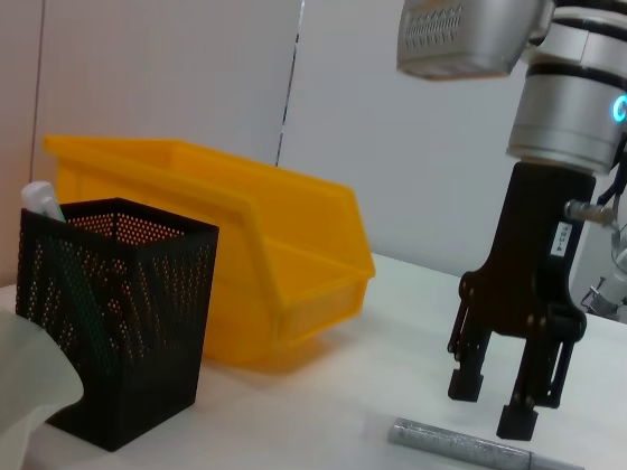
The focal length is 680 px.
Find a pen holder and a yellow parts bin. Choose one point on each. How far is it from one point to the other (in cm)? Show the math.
Pen holder: at (115, 280), depth ≈ 32.5 cm
Yellow parts bin: at (295, 271), depth ≈ 56.0 cm
Offset across the image ≈ 6.6 cm
Depth offset = 56.0 − 32.5 = 23.5 cm
Straight-line distance = √(offset across the image² + depth offset²) = √(6.6² + 23.5²) = 24.4 cm
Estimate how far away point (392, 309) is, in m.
0.660
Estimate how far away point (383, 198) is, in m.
0.866
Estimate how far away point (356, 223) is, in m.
0.538
